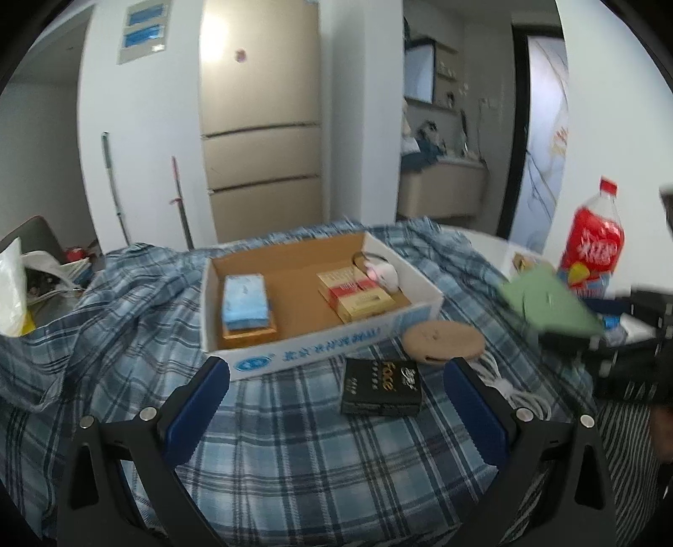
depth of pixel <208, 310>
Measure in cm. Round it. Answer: around 24 cm
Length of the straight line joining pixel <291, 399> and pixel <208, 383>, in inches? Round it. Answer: around 5 in
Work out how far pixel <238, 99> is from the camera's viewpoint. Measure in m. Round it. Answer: around 0.80 m
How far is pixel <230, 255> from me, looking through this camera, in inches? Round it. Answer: around 13 in
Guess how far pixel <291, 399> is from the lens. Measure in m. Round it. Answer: around 0.20 m
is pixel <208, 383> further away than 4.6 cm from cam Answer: yes
